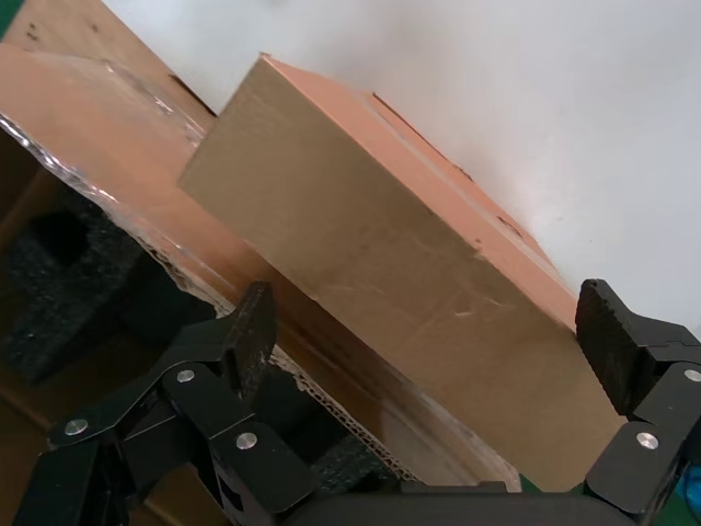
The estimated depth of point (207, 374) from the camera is 4.3 in.
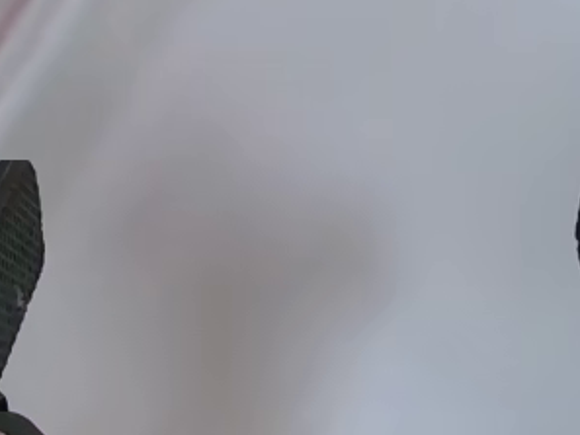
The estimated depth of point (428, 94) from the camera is 16.9 in.
